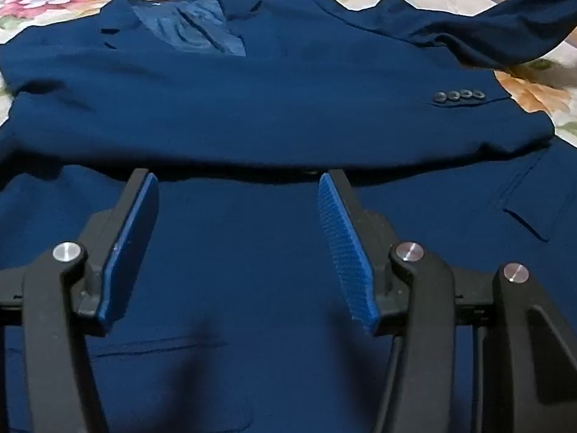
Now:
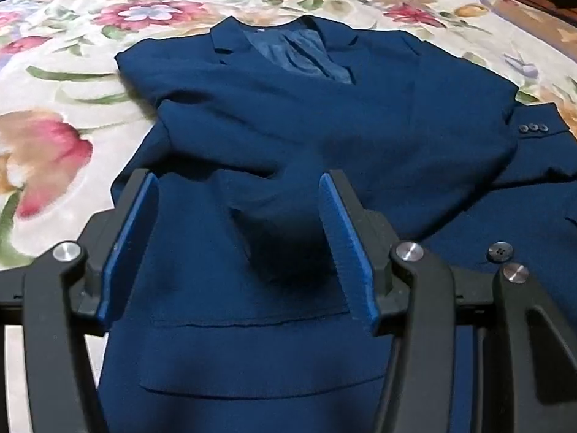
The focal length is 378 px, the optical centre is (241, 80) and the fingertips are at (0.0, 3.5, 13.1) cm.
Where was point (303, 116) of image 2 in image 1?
[165, 100]
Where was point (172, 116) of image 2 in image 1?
[22, 109]
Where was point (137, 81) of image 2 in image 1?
[3, 75]
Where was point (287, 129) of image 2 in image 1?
[142, 115]
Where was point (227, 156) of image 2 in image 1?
[68, 150]
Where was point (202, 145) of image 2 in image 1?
[45, 140]
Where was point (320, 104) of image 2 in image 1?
[194, 82]
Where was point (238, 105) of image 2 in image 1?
[86, 91]
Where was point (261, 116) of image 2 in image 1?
[111, 102]
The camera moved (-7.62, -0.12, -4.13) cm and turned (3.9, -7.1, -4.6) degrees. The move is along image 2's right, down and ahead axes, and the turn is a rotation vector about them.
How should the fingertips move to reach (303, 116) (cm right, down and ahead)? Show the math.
Match in image 1: (165, 100)
Lens distortion: small
Without the rotation = (165, 100) rotated by (-3.9, 7.1, 4.6) degrees = (210, 121)
Parallax in x = 210 - 303 = -93 px
Pixels from centre = 210 - 241 = -31 px
Depth = (focal length · move right - pixels from centre · move ahead) / parallax = (378 · (-7.62) - (-31) · (-4.13)) / (-93) = (-2880.36 - 128.03) / (-93) = -3008.39 / (-93) = 32.3 cm
Right of the camera = (x - centre x) · depth / focal length = (303 - 241) · 32.3 / 378 = 5.3 cm
Down from the camera = (y - centre y) · depth / focal length = (116 - 80) · 32.3 / 378 = 3.1 cm
Offset = (right, down, depth) - fingertips = (5.3, 3.1, 32.3) - (0.0, 3.5, 13.1) = (5.3, -0.4, 19.2) cm
Between the fingers? no
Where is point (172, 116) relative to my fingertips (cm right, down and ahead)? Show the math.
Match in image 1: (22, 109)
Lens distortion: too large to triangulate
Depth by eye ≈ 29.6 cm
Right of the camera = (x - centre x) · depth / focal length = (172 - 241) · 29.6 / 378 = -5.4 cm
Down from the camera = (y - centre y) · depth / focal length = (116 - 80) · 29.6 / 378 = 2.8 cm
Offset = (right, down, depth) - fingertips = (-5.4, 2.8, 29.6) - (0.0, 3.5, 13.1) = (-5.4, -0.7, 16.5) cm
Between the fingers? no
